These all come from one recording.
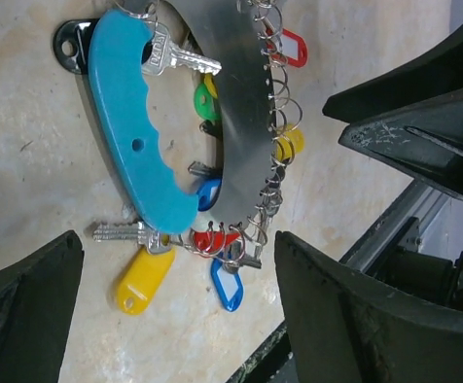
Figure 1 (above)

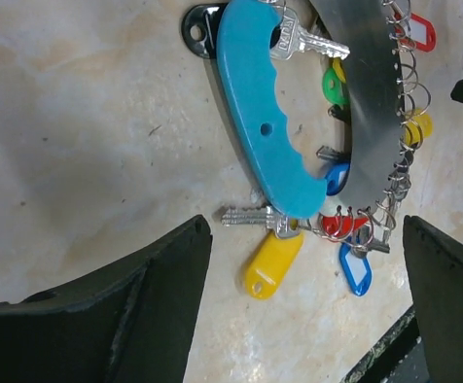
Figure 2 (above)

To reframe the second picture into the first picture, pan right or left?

right

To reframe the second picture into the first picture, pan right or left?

right

